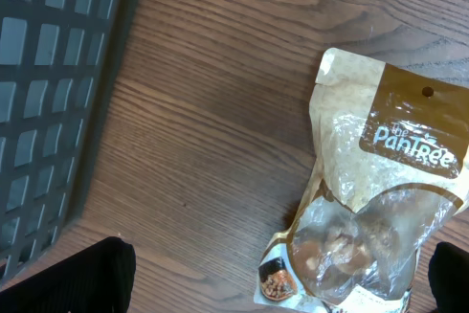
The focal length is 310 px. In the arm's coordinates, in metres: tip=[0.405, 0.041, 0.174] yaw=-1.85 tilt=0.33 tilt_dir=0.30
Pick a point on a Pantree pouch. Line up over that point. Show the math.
Pantree pouch: pixel (418, 140)
Spot straight below the gripper: (314, 154)
Error right in the image ≈ 0.072 m
Error up in the image ≈ 0.018 m
Image right, in the arm's axes = (cos(yaw), sin(yaw)) = (cos(-1.85), sin(-1.85)) = (-0.276, -0.961)
Image up, in the arm's axes = (-sin(yaw), cos(yaw)) = (0.961, -0.276)
Move = error right × image right + error up × image up = 0.072 × (-0.276, -0.961) + 0.018 × (0.961, -0.276) = (-0.003, -0.074) m
Target = tip + move = (0.405, 0.041) + (-0.003, -0.074) = (0.402, -0.033) m
Distance to move = √((-0.003)² + (-0.074)²) = 0.074 m
Lined up before moving (within 0.02 m)? 0.074 ≥ 0.02, so no
